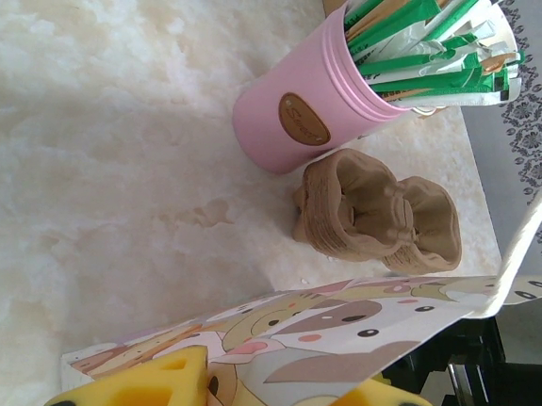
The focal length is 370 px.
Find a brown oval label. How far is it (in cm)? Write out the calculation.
Location: (300, 121)
Endpoints: (280, 102), (323, 144)
Size in the image = sqrt((323 - 280)^2 + (144 - 102)^2) = 60 px
True size: about 5.5 cm
Distance = focal length * true size / size in the image = 370 * 5.5 / 60 = 33.9 cm
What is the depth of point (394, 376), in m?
0.180
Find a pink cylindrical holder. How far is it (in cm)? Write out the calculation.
Location: (312, 104)
Endpoints: (282, 59), (335, 146)
Size in the image = sqrt((335 - 282)^2 + (146 - 59)^2) = 102 px
True size: about 9.4 cm
Distance = focal length * true size / size in the image = 370 * 9.4 / 102 = 34.1 cm
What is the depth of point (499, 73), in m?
0.242
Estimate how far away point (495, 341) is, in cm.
18.3
